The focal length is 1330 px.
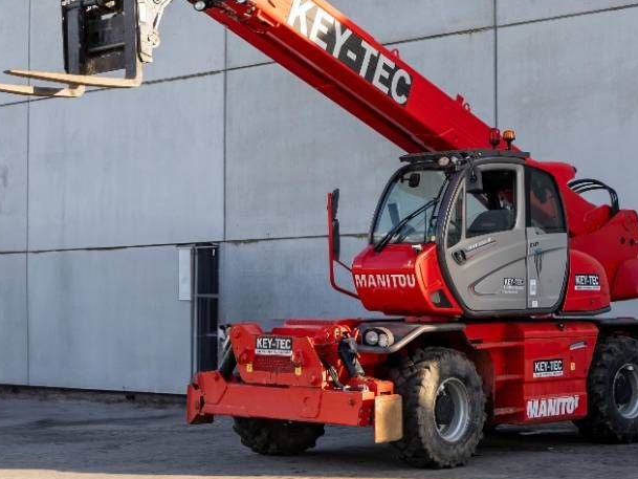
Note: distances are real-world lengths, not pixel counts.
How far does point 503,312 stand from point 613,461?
5.80 feet

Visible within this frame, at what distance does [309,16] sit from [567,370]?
456 centimetres

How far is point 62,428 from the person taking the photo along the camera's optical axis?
57.0 ft

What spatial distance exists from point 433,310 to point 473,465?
1.50 metres

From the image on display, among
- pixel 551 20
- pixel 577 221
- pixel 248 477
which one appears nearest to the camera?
pixel 248 477

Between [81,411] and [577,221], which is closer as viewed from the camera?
[577,221]

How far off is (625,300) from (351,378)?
4.84 meters

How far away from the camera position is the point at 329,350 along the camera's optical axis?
40.6ft

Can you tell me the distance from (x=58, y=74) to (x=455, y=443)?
16.2 feet

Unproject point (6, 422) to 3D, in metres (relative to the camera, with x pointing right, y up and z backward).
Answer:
(-4.23, -2.49, -18.29)

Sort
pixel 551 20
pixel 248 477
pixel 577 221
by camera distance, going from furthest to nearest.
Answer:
pixel 551 20 > pixel 577 221 > pixel 248 477

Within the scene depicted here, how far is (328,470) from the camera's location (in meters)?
12.4

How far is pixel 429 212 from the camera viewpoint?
13.0 meters

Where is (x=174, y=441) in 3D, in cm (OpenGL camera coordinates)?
(-164, -229, -1524)

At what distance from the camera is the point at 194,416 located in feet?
43.4

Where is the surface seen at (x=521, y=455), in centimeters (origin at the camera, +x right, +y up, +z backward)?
(202, -215, -1331)

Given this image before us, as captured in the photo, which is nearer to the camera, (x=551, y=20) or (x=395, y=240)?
(x=395, y=240)

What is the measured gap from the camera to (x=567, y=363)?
1382 centimetres

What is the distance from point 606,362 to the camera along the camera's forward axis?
14.2 metres

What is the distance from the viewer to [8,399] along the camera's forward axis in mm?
22775

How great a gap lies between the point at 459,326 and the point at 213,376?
2.45 meters

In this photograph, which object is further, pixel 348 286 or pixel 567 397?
pixel 348 286

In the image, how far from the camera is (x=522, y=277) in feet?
43.5
